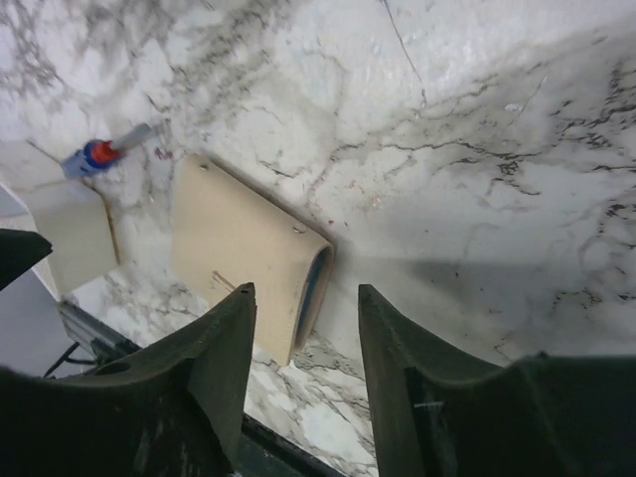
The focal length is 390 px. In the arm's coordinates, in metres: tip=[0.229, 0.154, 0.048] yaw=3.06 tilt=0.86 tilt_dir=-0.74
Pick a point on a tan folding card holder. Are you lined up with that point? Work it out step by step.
Tan folding card holder: at (235, 238)
Spot straight below the gripper: (362, 262)
Error right in the image ≈ -0.065 m
Error up in the image ≈ 0.001 m
Image right, in the arm's axes = (cos(yaw), sin(yaw)) = (cos(3.06), sin(3.06)) = (-0.997, 0.082)
Image up, in the arm's axes = (-sin(yaw), cos(yaw)) = (-0.082, -0.997)
Move = error right × image right + error up × image up = -0.065 × (-0.997, 0.082) + 0.001 × (-0.082, -0.997) = (0.065, -0.006) m
Goal = tip + move = (0.229, 0.154) + (0.065, -0.006) = (0.294, 0.148) m
Distance to move = √(0.065² + (-0.006)²) = 0.065 m
Lined up (within 0.02 m)? 0.065 ≥ 0.02, so no
